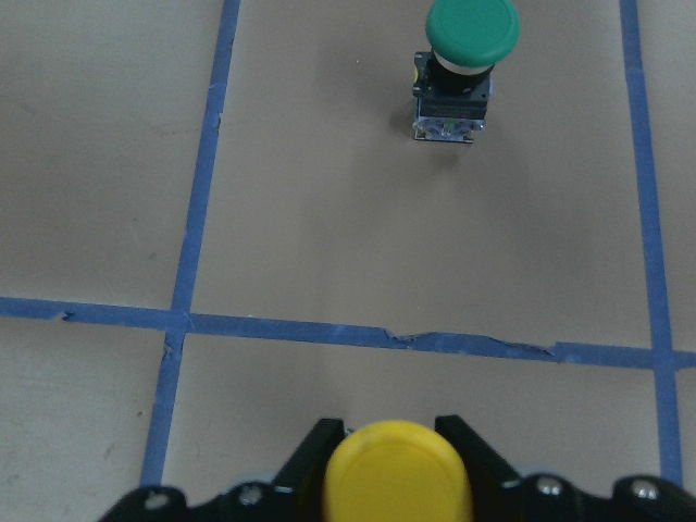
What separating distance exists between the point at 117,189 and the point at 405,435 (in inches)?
8.58

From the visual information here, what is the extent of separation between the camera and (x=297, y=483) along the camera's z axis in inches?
4.46

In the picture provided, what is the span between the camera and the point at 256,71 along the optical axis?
291 millimetres

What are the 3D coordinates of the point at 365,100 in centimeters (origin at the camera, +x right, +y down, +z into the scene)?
(0.9, -9.0, 28.4)

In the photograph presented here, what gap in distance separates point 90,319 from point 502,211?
0.718 ft

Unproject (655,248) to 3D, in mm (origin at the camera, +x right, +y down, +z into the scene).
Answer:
(155, -6, 257)

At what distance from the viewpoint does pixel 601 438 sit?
0.769ft

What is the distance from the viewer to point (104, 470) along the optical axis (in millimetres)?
238

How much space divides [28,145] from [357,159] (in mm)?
186

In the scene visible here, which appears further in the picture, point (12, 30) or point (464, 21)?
point (12, 30)

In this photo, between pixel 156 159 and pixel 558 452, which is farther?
pixel 156 159

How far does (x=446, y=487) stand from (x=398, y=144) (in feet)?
0.633

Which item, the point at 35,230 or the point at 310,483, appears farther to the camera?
the point at 35,230

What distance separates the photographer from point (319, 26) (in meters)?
0.298

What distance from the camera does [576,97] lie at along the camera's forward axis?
0.917 feet

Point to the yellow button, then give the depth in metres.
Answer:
[399, 474], 0.128 metres

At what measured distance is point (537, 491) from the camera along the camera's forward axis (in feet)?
0.357

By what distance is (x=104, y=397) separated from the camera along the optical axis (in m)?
0.247
